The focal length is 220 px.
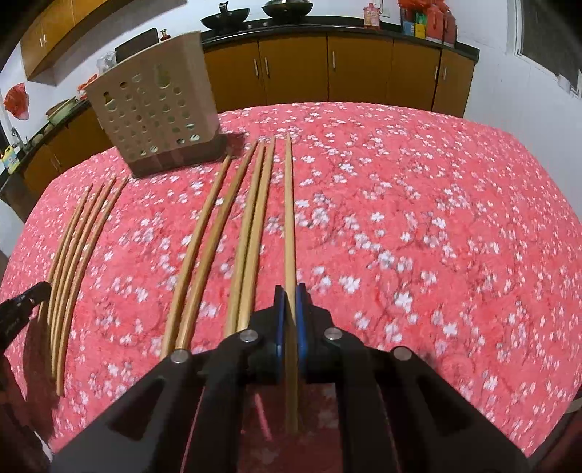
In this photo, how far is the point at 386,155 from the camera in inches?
8.23

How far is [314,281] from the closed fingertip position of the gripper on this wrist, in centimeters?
1.7

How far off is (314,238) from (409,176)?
0.120 meters

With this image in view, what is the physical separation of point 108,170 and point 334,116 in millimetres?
358

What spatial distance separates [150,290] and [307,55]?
4.343 ft

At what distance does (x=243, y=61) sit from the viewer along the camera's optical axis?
0.922 m

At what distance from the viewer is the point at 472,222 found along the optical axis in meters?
0.149

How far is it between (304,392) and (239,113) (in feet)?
1.127

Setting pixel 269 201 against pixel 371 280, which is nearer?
pixel 371 280

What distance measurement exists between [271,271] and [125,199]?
0.201 meters

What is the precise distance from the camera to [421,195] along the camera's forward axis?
17.1 centimetres

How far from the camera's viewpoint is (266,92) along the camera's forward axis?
1102 mm

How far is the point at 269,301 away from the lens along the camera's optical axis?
0.128m

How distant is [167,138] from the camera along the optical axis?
19.4 centimetres

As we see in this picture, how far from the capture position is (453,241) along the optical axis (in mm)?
140

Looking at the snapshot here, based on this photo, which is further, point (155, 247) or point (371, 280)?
point (155, 247)

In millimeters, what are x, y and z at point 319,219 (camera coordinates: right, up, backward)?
(21, 13, -162)

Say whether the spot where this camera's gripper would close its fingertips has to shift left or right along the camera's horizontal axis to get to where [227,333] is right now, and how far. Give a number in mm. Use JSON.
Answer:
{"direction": "left", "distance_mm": 36}

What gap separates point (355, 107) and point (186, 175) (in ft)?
0.856

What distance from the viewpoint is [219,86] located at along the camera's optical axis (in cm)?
102.2

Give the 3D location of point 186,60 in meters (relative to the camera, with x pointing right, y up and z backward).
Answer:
(-0.088, 0.151, -0.130)

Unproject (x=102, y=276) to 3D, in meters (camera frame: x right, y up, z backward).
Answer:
(-0.168, -0.035, -0.145)

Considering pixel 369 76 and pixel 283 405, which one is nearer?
pixel 283 405

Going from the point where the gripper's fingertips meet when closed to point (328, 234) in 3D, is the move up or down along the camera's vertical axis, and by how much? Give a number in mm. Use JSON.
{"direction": "up", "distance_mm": 38}

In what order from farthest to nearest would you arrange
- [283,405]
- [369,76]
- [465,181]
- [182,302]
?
1. [369,76]
2. [465,181]
3. [182,302]
4. [283,405]

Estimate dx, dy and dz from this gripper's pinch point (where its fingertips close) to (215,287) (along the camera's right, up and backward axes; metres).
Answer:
(-0.049, 0.004, -0.006)

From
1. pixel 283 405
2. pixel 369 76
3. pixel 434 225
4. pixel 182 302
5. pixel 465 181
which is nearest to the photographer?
pixel 283 405
